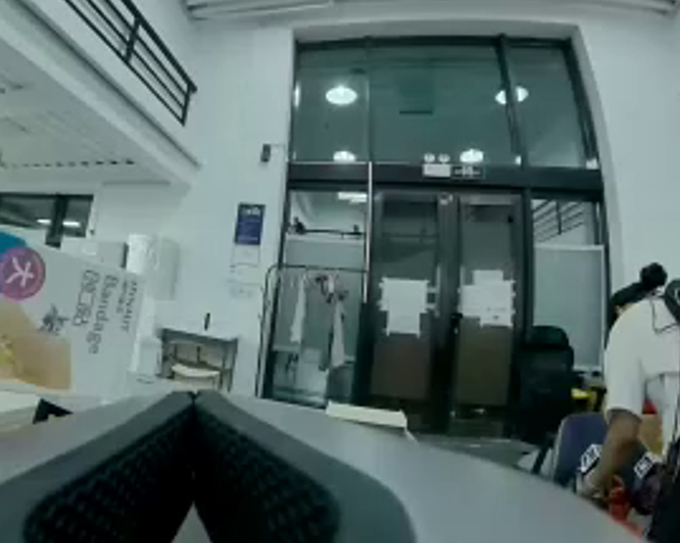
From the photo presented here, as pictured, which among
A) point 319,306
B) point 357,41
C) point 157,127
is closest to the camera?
point 157,127

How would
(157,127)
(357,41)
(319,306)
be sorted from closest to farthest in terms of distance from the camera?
(157,127) → (319,306) → (357,41)

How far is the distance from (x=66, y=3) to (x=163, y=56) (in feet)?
5.611

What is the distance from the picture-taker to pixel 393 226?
4.084 m

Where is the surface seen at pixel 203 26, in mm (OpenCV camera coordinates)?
(-1605, -3224, 4148)

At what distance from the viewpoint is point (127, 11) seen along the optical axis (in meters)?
2.649

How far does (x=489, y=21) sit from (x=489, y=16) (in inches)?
2.40

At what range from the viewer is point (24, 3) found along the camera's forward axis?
137.2 centimetres

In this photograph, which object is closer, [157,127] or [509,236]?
[157,127]

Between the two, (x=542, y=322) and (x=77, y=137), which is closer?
(x=77, y=137)

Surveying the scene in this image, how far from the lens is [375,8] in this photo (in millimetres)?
4053

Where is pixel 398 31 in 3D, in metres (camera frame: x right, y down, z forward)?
(0.863, -2.821, 4.250)

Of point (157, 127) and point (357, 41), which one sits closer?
point (157, 127)

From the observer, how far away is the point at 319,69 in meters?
4.401

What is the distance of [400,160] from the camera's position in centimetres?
421.8

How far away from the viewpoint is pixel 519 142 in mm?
4140

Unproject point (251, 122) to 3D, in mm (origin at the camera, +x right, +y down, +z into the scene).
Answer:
(-924, -1667, 3995)

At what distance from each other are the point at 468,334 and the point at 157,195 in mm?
3611

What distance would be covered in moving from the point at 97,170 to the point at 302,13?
3290mm

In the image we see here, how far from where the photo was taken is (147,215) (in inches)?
153.80

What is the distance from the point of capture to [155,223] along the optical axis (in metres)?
3.894

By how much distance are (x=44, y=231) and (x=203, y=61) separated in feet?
10.966

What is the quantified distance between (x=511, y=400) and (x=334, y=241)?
2.380m
